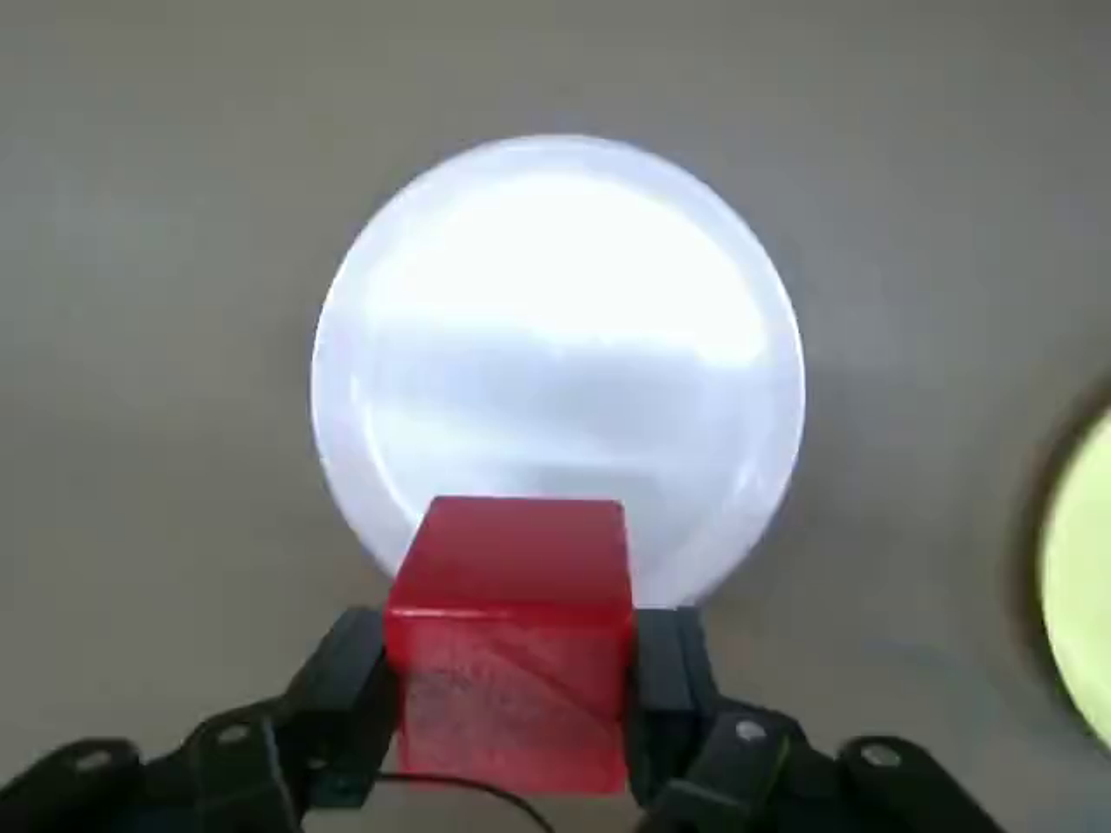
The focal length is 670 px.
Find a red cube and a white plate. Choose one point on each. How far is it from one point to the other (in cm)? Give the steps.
Red cube: at (507, 641), depth ≈ 11.9 cm
White plate: at (556, 330), depth ≈ 25.5 cm
Gap across the image ≈ 7.4 cm
Depth gap = 25.5 - 11.9 = 13.6 cm
Distance = √(gap across the image² + depth gap²) = √(7.4² + 13.6²) = 15.5 cm
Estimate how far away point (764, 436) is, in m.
0.245
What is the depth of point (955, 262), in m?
0.241
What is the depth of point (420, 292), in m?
0.259
